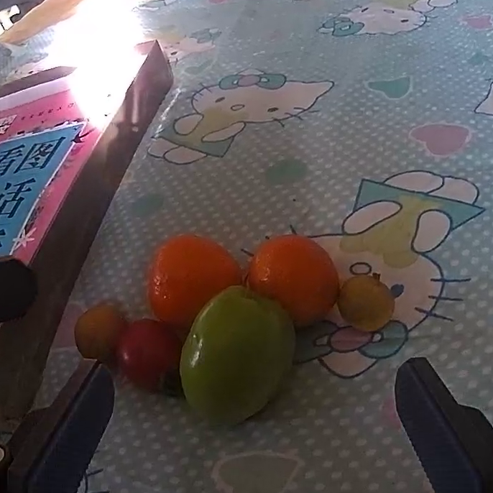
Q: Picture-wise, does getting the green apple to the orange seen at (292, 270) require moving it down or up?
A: Up.
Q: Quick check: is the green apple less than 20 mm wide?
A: No.
